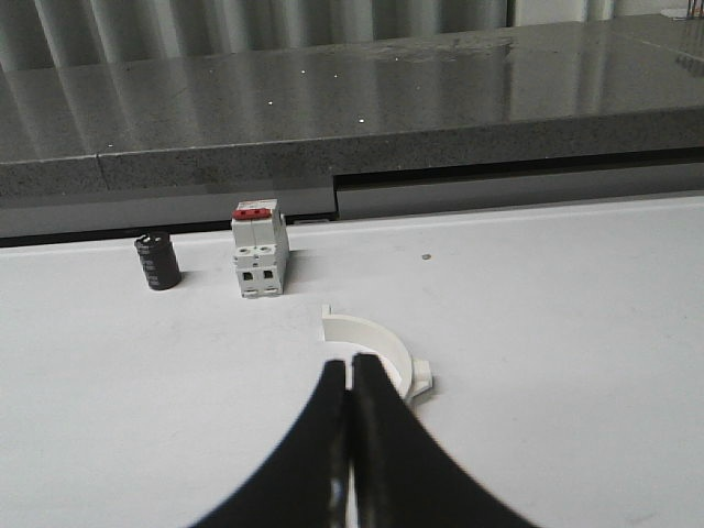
Q: Check if pixel (682, 158) is closer to camera than pixel (186, 48).
[1] Yes
[2] No
A: [1]
Q: I want to know how far pixel (560, 166) is from the camera.
[1] 57.3 centimetres
[2] 94.4 centimetres
A: [1]
Q: Pixel (165, 446) or pixel (421, 139), farther from camera?
[1] pixel (165, 446)
[2] pixel (421, 139)
A: [2]
Q: Distance, pixel (165, 446) to pixel (560, 166)?
[1] 85.4 centimetres
[2] 46.1 centimetres
[3] 292.9 centimetres
[4] 158.2 centimetres
A: [2]
